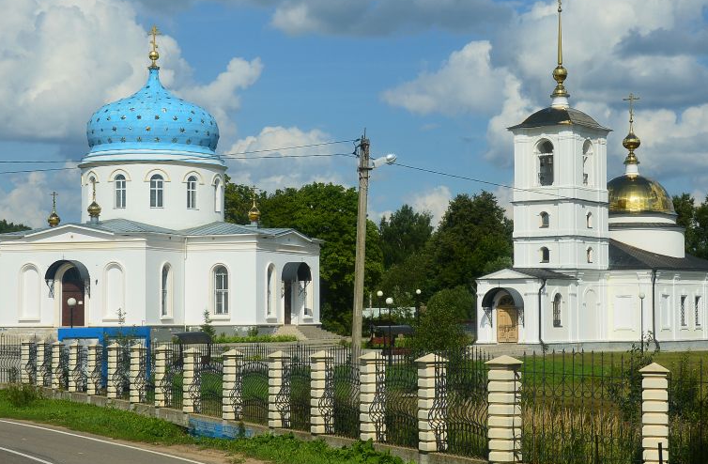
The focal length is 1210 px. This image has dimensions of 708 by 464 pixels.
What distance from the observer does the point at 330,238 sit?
240 feet

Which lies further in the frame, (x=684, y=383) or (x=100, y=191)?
(x=100, y=191)

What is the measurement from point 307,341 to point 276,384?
3243 cm

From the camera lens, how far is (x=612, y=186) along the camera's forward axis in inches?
2627

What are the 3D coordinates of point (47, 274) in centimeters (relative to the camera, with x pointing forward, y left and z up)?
(5547, 1392, -195)

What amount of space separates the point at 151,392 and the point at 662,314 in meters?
34.8

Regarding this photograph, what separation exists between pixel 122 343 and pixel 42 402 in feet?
9.12

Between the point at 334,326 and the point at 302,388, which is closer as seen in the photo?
the point at 302,388

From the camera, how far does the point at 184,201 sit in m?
60.2

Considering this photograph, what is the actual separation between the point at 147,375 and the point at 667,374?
1807 cm

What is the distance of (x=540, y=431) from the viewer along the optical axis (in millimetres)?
16643

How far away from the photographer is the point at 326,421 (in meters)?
21.3

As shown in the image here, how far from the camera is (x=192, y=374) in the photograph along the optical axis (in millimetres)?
26498

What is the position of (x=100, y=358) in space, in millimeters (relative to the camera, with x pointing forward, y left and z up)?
(32194, 6684, -3340)

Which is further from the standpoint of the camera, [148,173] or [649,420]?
[148,173]

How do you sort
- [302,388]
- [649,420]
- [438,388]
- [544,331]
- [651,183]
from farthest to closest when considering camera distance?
[651,183]
[544,331]
[302,388]
[438,388]
[649,420]

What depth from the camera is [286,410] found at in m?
22.8

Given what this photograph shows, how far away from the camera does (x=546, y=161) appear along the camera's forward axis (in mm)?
56362

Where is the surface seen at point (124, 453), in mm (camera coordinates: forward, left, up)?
(21554, 4065, -3920)

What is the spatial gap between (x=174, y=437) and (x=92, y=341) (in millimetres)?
9639

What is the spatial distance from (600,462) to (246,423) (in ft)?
33.7

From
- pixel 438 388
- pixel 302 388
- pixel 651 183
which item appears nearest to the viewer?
pixel 438 388

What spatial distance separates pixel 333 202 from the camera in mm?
73864
